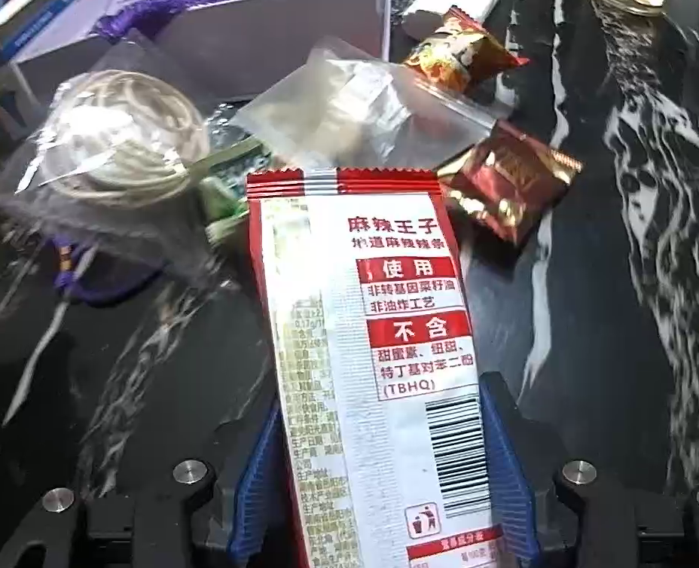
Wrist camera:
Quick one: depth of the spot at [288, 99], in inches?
It's about 7.1 in away.
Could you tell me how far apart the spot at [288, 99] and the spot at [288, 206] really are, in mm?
76 mm
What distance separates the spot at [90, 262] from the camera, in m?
Close to 0.182 m.
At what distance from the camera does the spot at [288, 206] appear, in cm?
Around 12.7 cm.
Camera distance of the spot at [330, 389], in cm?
The camera is 10.6 cm from the spot at [330, 389].
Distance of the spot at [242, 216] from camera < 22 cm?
yes
